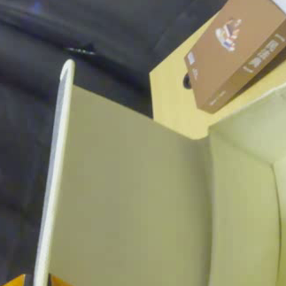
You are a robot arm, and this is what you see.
please estimate depth for the brown carton near <237, 48>
I need it in cm. Answer: 51.2
depth check: the point at <230, 251> beyond the point at <35, 156>? Answer: Nope
Of the point at <257, 166> and the point at <141, 94>, which sits deeper in the scene? Answer: point at <141, 94>
Taking the point at <205, 278> as the closer one, how much farther is the point at <263, 226>? I need it in cm. Answer: 9.9
I'd like the distance from the camera to the point at <260, 191>. I need it in cm. Answer: 35.4
What's the distance between the brown carton near <237, 48> and the point at <257, 166>? I need it in cm. Answer: 27.0
I want to know how far the point at <205, 278> is from the point at <141, 94>. I need it in cm. Answer: 87.5
